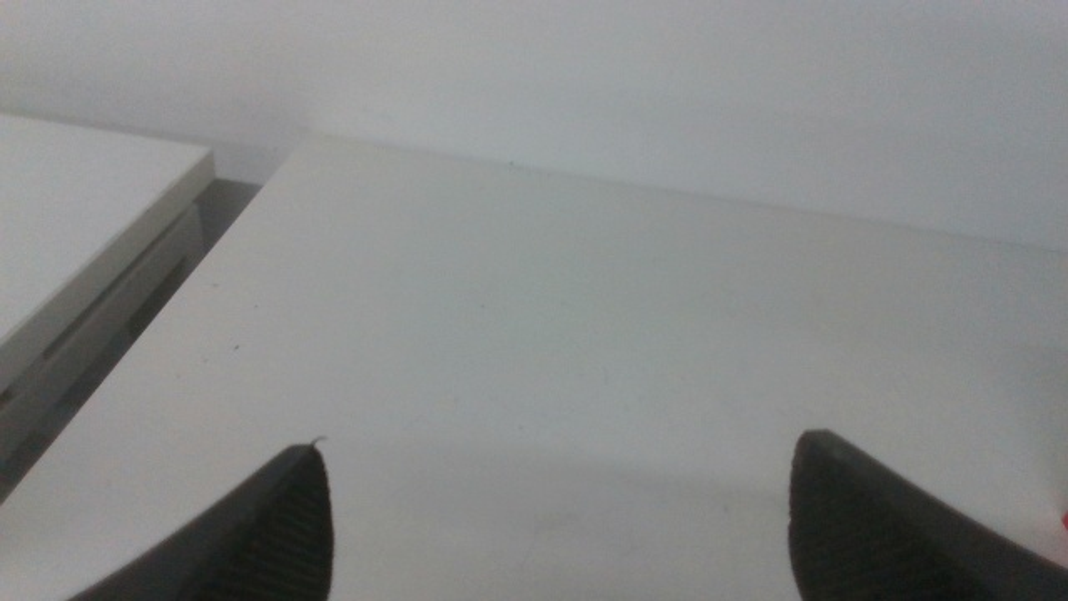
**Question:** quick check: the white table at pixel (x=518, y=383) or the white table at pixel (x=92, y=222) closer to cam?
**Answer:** the white table at pixel (x=518, y=383)

